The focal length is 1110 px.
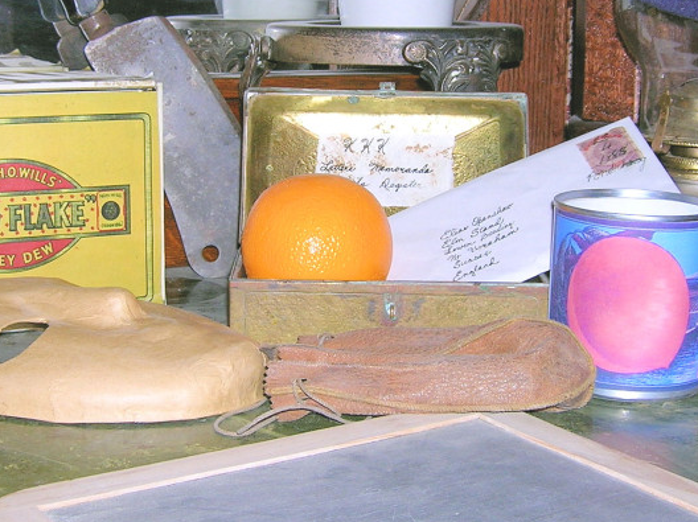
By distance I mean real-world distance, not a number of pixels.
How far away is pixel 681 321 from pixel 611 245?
7cm

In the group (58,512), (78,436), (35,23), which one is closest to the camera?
(58,512)

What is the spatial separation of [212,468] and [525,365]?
202 mm

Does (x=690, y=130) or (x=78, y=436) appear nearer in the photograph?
(x=78, y=436)

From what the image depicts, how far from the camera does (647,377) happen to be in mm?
722

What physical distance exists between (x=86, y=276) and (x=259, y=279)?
0.17 m

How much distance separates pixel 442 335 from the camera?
0.72 meters

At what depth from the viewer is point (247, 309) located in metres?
0.75

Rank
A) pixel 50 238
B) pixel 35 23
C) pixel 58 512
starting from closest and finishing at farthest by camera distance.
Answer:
pixel 58 512 → pixel 50 238 → pixel 35 23

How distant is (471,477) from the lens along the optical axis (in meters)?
0.59

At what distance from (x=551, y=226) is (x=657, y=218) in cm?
11

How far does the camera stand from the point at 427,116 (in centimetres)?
92

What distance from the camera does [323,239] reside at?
749 mm

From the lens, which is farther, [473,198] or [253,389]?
[473,198]

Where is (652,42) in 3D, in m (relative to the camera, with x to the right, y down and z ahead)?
(0.26, -0.19, 0.95)

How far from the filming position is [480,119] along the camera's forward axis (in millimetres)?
925

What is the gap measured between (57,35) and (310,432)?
503 mm

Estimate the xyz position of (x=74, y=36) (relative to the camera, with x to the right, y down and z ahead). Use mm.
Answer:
(-237, -194, 951)

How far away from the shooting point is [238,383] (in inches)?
27.1

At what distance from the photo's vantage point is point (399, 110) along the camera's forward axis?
0.92 m

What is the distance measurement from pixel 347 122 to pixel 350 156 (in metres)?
0.03

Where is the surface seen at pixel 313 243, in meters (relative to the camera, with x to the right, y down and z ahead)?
(-0.02, -0.01, 0.75)
